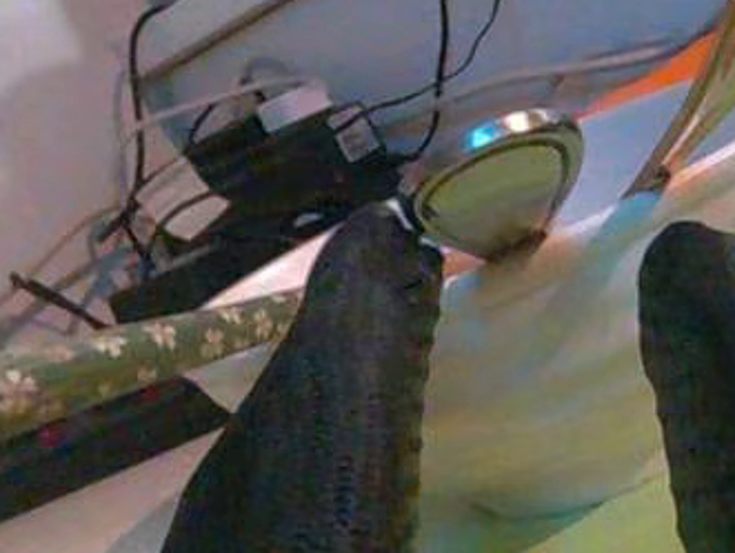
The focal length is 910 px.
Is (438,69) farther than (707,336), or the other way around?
(438,69)

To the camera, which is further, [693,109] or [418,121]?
[418,121]

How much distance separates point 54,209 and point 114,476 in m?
0.322

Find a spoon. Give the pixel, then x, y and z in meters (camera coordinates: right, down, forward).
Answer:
[498,181], at (0.017, -0.012, 0.114)

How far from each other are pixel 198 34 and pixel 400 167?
21.4cm

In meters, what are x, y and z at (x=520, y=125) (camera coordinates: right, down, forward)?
(0.019, -0.018, 0.106)

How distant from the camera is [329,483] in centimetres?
6.6

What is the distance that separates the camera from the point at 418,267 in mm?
104

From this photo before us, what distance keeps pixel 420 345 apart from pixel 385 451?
0.95 inches

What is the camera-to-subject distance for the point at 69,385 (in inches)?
3.40

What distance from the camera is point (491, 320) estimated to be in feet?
0.464

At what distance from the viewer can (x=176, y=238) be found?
0.606m

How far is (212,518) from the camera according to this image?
0.067 m

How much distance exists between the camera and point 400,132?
0.650 m

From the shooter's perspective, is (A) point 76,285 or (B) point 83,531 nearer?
(B) point 83,531

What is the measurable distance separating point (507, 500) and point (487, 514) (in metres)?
0.015

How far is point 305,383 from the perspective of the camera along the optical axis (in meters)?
0.073

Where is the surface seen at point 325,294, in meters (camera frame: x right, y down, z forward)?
(-0.004, 0.002, 0.088)
